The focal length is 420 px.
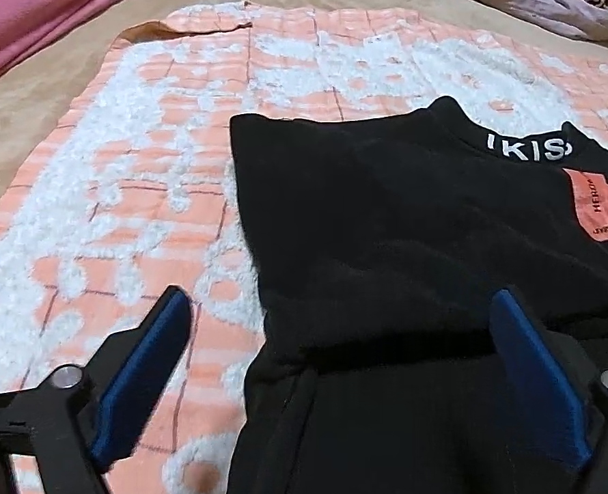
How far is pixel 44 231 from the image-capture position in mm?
217

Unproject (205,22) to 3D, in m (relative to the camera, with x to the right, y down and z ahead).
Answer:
(-0.122, -0.259, 0.435)

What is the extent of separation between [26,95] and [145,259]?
262mm

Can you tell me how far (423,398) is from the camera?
0.556 ft

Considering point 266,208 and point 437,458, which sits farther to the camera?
point 266,208

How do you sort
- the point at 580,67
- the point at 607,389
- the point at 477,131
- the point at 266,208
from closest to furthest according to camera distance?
the point at 607,389 → the point at 266,208 → the point at 477,131 → the point at 580,67

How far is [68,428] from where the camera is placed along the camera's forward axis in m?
0.060

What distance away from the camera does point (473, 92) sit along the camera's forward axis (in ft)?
1.247

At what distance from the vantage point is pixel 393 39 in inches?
17.79

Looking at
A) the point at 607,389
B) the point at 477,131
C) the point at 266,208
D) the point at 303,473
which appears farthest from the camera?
the point at 477,131

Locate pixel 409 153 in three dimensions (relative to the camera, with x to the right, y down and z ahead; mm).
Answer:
(66, -58, 252)

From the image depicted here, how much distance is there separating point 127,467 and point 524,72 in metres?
0.532

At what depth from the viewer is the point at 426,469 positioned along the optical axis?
147 millimetres

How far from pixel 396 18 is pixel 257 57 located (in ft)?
0.778

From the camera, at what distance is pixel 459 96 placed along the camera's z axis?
0.370 m

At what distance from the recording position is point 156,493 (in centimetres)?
14.1

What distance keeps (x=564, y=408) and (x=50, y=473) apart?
0.089 metres

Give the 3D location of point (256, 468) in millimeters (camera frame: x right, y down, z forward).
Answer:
(-19, 83, 141)

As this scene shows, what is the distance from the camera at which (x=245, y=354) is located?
0.615 feet

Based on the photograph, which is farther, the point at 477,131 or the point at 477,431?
the point at 477,131

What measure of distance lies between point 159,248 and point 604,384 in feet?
0.685

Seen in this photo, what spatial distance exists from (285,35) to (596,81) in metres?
0.464

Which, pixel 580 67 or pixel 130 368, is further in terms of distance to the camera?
pixel 580 67
